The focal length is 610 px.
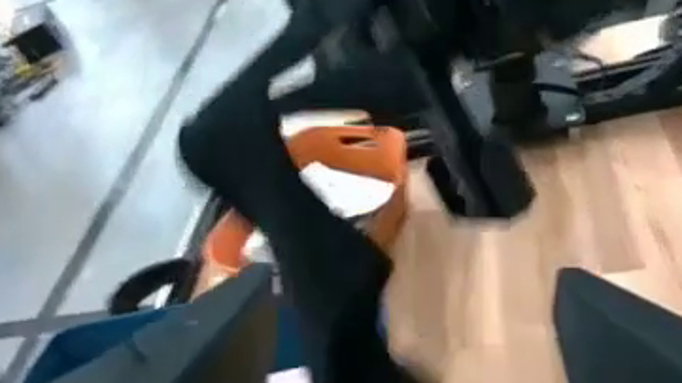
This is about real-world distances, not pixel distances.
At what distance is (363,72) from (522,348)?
33.1 centimetres

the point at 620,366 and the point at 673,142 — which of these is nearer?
the point at 620,366

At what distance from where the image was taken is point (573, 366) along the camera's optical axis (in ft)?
0.317

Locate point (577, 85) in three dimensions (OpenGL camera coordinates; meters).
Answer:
(0.264, 0.118, -0.674)

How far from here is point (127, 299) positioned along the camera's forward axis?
645 millimetres

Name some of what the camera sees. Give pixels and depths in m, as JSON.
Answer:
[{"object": "orange bin", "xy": [356, 153], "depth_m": 0.672}]

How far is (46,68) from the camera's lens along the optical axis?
430.4 cm

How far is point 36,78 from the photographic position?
13.776ft

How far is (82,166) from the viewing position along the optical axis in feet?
9.791

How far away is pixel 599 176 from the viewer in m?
0.592

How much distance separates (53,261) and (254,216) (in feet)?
8.120

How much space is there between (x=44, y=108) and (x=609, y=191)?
12.506 ft

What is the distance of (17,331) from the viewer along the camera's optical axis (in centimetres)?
219.6

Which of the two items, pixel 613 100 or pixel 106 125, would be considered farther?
pixel 106 125

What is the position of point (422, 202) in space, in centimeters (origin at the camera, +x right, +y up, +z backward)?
(8.8, -1.2, -65.7)

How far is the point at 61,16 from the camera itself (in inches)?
202.21

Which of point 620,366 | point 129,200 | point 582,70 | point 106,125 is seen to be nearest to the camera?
point 620,366

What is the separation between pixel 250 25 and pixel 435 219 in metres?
3.147
